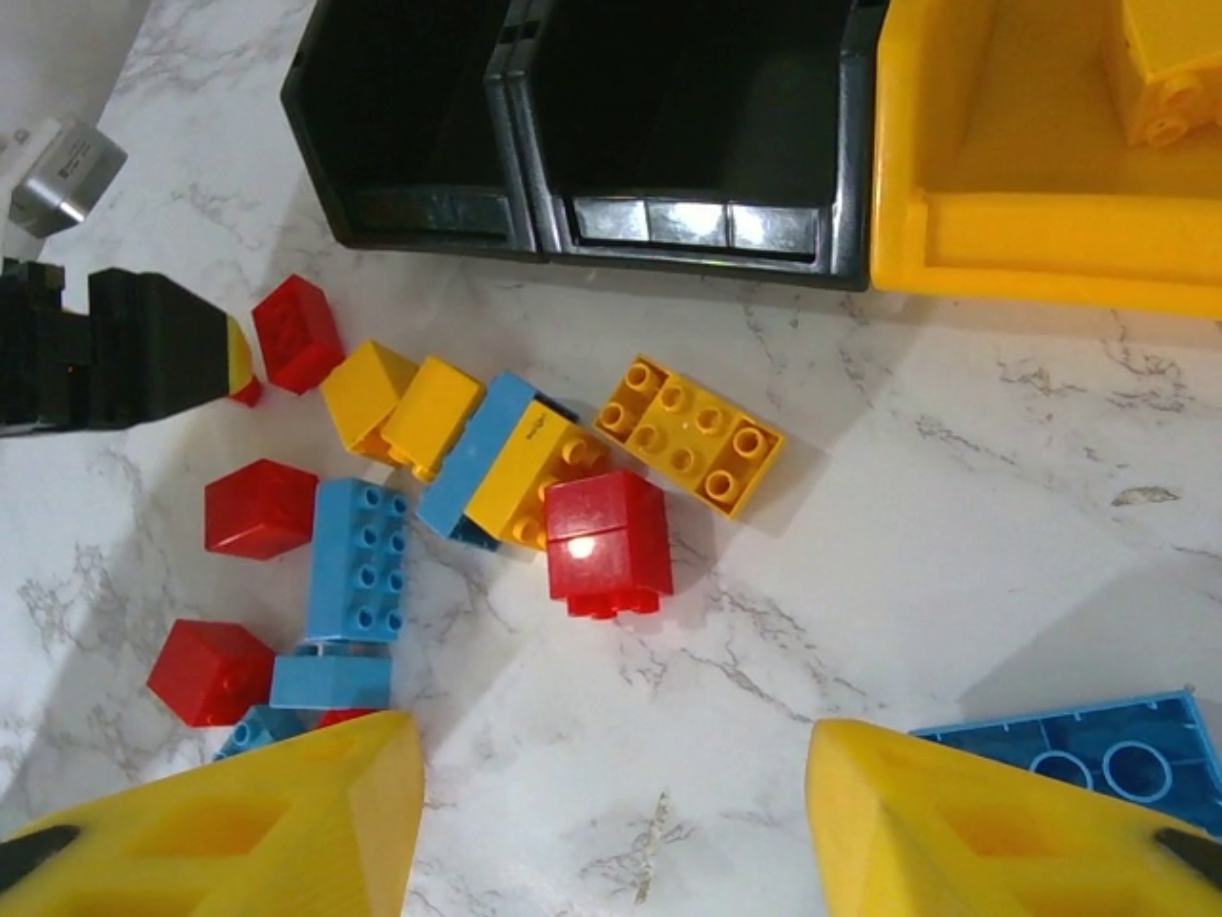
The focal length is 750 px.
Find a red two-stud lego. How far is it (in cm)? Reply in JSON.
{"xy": [608, 539], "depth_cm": 23.9}
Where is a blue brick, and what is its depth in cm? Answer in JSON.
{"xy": [358, 516], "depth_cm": 29.9}
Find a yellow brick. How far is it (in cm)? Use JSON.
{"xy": [422, 430], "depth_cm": 28.8}
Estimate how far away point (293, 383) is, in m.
0.36
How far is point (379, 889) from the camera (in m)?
0.08
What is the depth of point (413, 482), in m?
0.33
